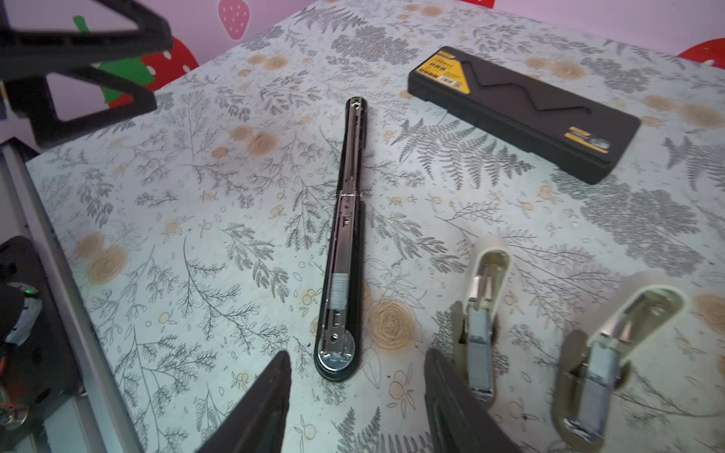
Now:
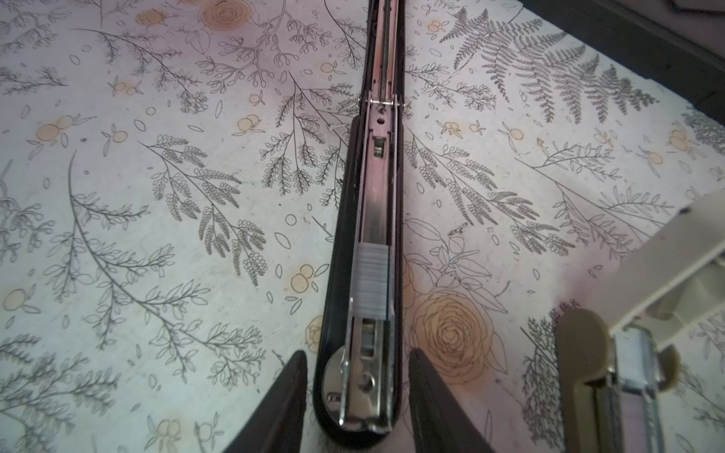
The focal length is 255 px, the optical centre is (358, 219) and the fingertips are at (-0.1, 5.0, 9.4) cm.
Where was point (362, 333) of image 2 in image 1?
[333, 317]
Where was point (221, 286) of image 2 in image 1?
[265, 304]
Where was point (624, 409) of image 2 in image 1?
[470, 351]
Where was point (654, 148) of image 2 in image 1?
[528, 200]
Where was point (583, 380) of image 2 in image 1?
[457, 340]
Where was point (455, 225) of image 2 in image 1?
[395, 260]
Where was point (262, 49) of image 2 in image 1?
[283, 164]
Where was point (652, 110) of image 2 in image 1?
[529, 174]
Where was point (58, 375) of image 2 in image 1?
[187, 354]
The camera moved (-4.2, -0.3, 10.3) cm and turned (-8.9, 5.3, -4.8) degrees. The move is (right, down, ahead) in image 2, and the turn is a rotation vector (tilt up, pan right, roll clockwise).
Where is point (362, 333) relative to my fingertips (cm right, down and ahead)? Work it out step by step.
Match in image 1: (333, 317)
Lens distortion: small, but non-square pixels can throw off triangulation
Depth by eye ~ 8.8 cm
Right of the camera ~ 0.2 cm
Down from the camera ~ 3.7 cm
From the fingertips = (right, down, depth) - fingertips = (0.2, 3.7, 8.8) - (-0.1, 5.0, 9.4) = (0.3, -1.3, -0.6) cm
Would the fingertips close on that exact spot? maybe
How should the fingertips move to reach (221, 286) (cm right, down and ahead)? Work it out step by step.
Match in image 1: (265, 304)
Lens distortion: small, but non-square pixels can throw off triangulation
Depth by eye ~ 12.3 cm
Right of the camera ~ -6.6 cm
Down from the camera ~ 3.0 cm
From the fingertips = (right, down, depth) - fingertips = (-6.6, 3.0, 12.3) - (-0.1, 5.0, 9.4) = (-6.5, -2.0, 2.9) cm
Would the fingertips close on that exact spot? no
